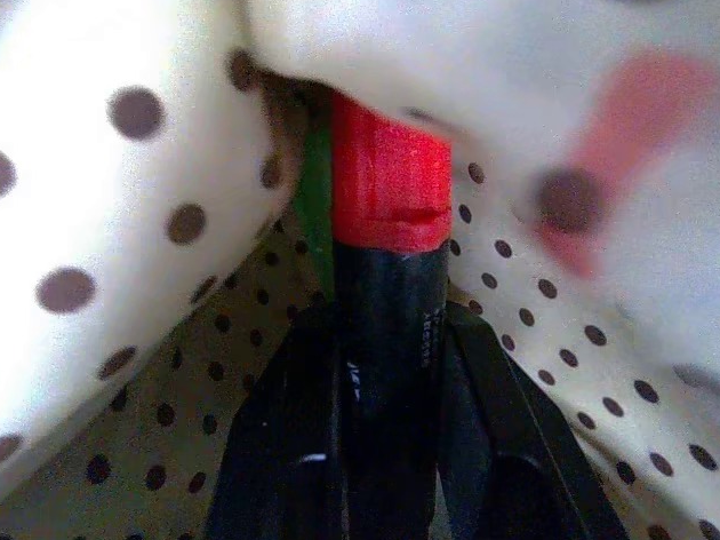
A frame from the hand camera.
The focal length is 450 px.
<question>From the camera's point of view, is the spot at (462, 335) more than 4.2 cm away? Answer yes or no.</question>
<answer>yes</answer>
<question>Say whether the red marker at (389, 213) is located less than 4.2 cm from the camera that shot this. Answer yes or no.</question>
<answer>no</answer>
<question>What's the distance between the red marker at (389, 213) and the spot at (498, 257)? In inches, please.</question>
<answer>1.6 in</answer>
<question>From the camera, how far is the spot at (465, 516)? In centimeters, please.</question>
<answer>6.5 cm</answer>
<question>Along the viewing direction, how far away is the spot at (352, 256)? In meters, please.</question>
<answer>0.071 m</answer>
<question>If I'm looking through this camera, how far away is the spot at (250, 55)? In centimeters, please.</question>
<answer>5.8 cm</answer>
